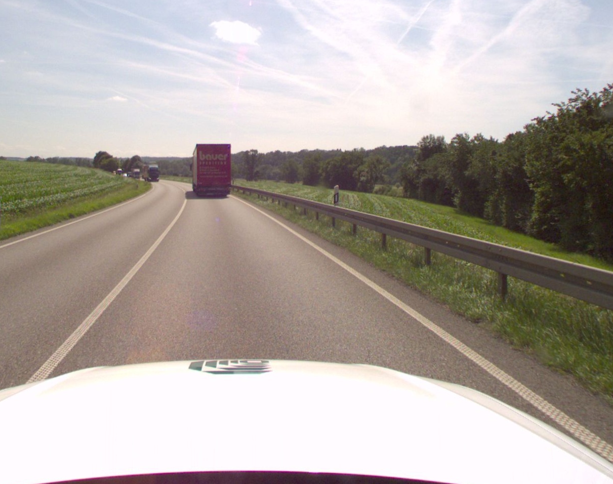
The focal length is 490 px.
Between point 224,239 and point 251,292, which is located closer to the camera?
point 251,292

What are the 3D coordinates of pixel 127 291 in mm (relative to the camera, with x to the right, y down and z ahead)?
(-2424, 665, 6415)

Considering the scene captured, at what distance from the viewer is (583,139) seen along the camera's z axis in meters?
28.2

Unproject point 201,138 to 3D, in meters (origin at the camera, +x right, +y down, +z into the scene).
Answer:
(-7.68, -7.28, 33.86)

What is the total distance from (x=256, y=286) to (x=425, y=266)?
2.46 m

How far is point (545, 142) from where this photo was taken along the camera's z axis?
35.4m

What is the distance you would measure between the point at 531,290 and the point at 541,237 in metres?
37.6

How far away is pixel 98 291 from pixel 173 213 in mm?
14111

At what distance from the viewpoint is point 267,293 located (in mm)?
6523

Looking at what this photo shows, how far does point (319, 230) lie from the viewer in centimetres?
1339

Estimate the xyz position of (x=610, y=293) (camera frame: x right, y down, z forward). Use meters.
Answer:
(2.40, 0.37, 4.59)

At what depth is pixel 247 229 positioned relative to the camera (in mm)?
14122

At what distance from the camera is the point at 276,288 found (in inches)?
272

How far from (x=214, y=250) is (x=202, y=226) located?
4673mm

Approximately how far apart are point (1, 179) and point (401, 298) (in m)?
52.6

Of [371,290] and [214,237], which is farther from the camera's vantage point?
[214,237]

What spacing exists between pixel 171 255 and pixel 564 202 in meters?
33.8

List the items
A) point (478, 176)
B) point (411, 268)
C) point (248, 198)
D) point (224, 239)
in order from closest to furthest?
1. point (411, 268)
2. point (224, 239)
3. point (248, 198)
4. point (478, 176)

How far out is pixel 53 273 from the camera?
297 inches

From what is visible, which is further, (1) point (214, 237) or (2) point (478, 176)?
(2) point (478, 176)

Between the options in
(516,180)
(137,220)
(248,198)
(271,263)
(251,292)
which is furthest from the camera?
(516,180)

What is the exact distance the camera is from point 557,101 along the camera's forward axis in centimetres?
3581

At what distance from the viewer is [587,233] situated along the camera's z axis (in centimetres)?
3242
